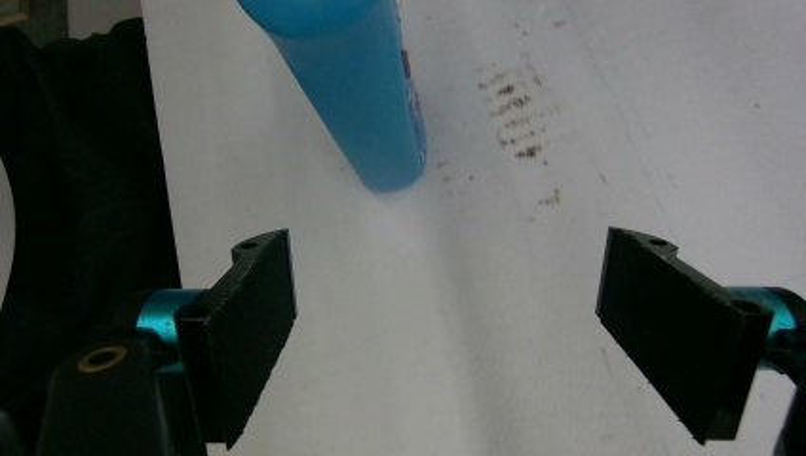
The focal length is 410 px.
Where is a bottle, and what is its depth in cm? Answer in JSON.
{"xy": [337, 38], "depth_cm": 11.9}
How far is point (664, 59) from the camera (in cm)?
26.5
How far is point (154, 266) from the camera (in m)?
0.271
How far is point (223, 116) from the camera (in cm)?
29.2
